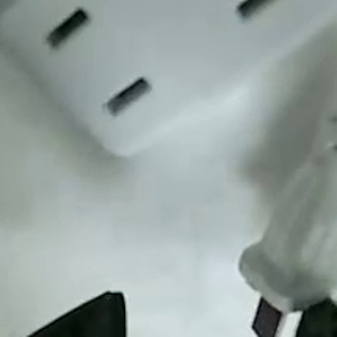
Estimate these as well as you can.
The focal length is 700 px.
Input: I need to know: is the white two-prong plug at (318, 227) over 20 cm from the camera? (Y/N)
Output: N
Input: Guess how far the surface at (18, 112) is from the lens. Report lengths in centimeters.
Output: It's roughly 12.3 cm from the lens.
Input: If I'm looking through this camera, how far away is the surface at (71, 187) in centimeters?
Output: 13.1 cm from the camera.
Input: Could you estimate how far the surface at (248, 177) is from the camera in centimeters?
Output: About 12.6 cm from the camera.
